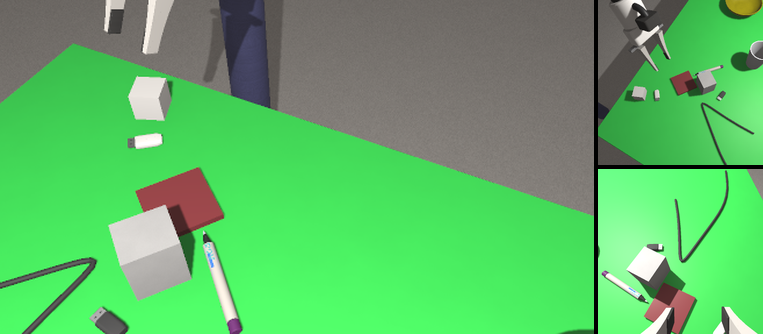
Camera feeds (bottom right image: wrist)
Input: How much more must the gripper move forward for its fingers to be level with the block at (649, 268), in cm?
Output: 13.8 cm along the approach axis.
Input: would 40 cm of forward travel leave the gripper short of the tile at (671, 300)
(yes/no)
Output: No.
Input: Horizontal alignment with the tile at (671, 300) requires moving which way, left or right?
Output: The answer is left.
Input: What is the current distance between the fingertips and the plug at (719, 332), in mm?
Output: Something like 175 mm.
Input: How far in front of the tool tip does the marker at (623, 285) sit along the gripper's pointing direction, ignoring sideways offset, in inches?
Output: 7.0 in from the fingertips.
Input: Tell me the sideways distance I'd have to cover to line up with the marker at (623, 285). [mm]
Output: It comes to 152 mm to the left.
